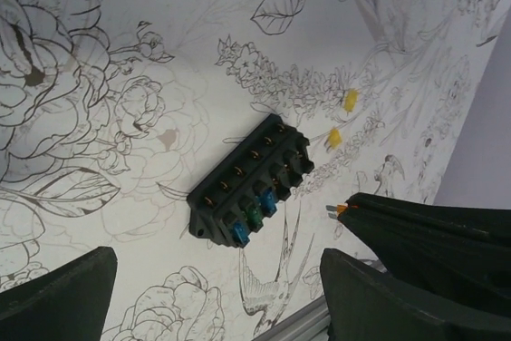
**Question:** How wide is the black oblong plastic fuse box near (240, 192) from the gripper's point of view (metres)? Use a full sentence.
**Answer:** To grasp the black oblong plastic fuse box near (240, 192), the gripper must open about 0.050 m.

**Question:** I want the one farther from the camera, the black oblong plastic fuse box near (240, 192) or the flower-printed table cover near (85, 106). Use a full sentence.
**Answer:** Between the black oblong plastic fuse box near (240, 192) and the flower-printed table cover near (85, 106), the one lying at greater depth is the black oblong plastic fuse box.

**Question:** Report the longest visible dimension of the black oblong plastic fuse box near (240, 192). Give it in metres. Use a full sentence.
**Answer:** End to end, the black oblong plastic fuse box near (240, 192) spans about 0.103 m.

